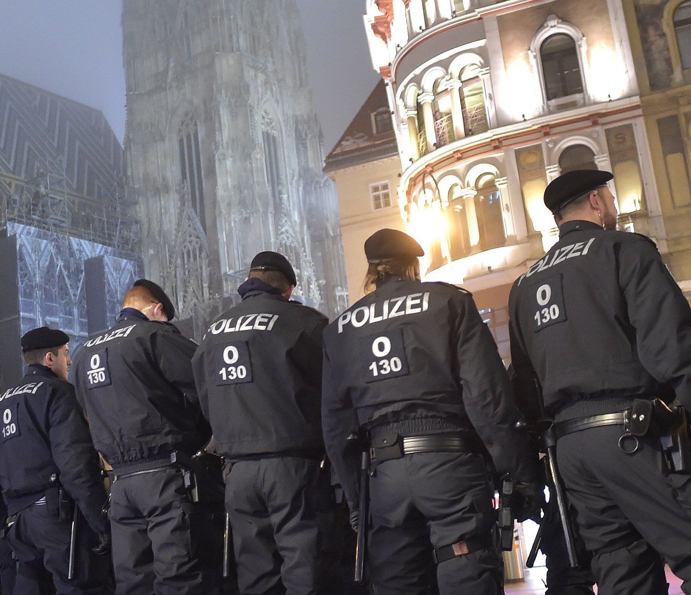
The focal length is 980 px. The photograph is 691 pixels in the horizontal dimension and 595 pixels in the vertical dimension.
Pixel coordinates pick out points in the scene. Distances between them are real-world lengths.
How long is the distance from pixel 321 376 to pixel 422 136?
18.6 m

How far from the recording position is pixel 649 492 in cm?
345

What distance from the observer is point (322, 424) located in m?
4.41

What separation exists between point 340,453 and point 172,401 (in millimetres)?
1231

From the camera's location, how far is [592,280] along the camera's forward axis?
3781 mm

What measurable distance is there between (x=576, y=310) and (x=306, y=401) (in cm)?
145

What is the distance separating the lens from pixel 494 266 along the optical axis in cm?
2051

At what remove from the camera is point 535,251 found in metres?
20.1

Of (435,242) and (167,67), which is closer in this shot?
(435,242)

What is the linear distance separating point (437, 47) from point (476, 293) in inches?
224

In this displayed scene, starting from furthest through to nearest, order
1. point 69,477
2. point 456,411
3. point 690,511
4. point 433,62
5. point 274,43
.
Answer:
point 274,43 > point 433,62 > point 69,477 > point 456,411 > point 690,511

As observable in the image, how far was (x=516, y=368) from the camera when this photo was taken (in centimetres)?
434

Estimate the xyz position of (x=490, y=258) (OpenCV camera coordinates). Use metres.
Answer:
(3.07, -0.83, 20.63)

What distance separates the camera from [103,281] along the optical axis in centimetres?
4766

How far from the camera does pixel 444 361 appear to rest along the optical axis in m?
4.08

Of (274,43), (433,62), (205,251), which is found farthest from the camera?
(274,43)

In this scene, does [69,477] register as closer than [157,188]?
Yes

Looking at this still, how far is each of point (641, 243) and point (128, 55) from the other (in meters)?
59.9

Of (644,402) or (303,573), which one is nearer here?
(644,402)

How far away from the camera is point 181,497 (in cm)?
486

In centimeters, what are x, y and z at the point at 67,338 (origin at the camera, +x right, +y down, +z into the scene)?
(-162, 24, 580)

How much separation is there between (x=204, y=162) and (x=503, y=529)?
51.9 metres

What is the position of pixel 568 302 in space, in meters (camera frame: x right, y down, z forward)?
(0.88, 0.02, 3.82)
